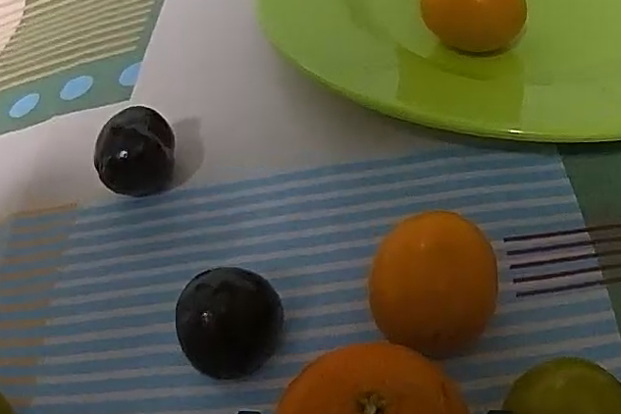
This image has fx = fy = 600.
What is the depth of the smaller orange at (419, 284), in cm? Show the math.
Actual span ≈ 3.0 cm
Endpoints: (368, 284), (497, 284)
Span in pixels = 497 - 368 = 129 px
Depth = focal length × actual span / span in pixels = 600 × 3.0 / 129 = 14.0 cm
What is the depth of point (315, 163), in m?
0.193
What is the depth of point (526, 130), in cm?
16.4
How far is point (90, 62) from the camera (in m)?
0.254
